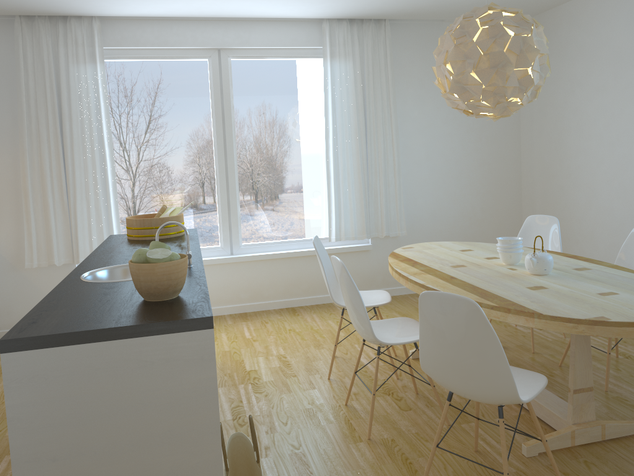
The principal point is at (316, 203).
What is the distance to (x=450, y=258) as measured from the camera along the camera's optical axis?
358 centimetres

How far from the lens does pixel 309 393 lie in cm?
333

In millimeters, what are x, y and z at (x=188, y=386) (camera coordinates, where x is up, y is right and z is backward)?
(-565, -397, -1694)

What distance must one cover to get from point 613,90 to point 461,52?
7.51 ft

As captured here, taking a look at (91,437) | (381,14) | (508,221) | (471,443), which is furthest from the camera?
(508,221)

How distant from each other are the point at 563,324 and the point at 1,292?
4.45 m

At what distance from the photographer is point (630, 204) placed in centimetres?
438

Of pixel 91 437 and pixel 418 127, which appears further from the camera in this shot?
pixel 418 127

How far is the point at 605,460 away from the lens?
247 centimetres

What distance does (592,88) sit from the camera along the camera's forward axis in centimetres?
470

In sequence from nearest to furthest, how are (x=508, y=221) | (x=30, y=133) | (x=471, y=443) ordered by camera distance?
(x=471, y=443)
(x=30, y=133)
(x=508, y=221)

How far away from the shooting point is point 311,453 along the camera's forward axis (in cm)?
265

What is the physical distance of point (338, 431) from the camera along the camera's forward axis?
2849 mm

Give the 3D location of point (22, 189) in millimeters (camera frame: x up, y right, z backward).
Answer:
(118, -2477, -4610)

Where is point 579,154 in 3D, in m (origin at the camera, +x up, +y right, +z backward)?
(0.44, 2.35, -4.91)

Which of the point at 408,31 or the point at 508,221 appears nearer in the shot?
the point at 408,31

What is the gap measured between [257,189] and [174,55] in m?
1.43

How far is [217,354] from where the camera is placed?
161 inches

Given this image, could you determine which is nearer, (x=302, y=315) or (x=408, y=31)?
(x=302, y=315)

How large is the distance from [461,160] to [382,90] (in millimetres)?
1112

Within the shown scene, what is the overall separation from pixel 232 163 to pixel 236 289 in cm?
118

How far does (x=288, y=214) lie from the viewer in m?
5.32

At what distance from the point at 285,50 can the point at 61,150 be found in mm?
2181
